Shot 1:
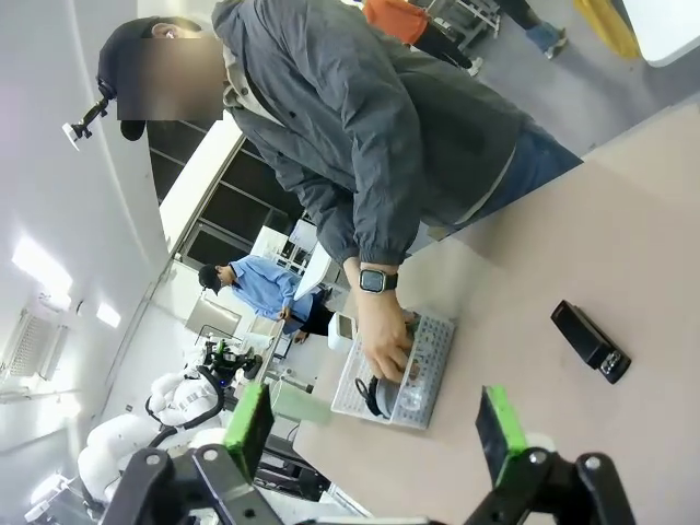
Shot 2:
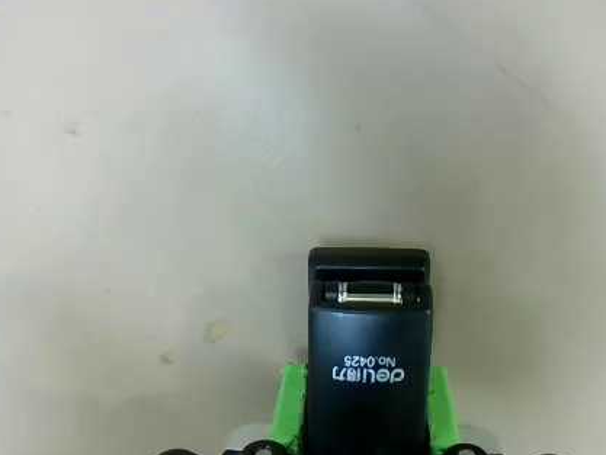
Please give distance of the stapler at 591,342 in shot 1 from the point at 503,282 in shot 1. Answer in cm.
32.0 centimeters
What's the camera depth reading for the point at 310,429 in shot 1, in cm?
123.8 centimeters
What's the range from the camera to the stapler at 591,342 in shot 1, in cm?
34.4 centimeters
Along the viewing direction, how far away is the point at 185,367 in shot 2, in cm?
17.8 centimeters
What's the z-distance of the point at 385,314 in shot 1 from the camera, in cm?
62.2 centimeters
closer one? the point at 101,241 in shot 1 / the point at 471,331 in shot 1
The point at 471,331 in shot 1
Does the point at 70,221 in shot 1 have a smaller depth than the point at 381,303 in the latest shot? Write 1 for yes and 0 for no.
0
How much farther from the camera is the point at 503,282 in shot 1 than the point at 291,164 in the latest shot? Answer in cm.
51.1 centimeters
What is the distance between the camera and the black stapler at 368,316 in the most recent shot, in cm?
10.7 centimeters
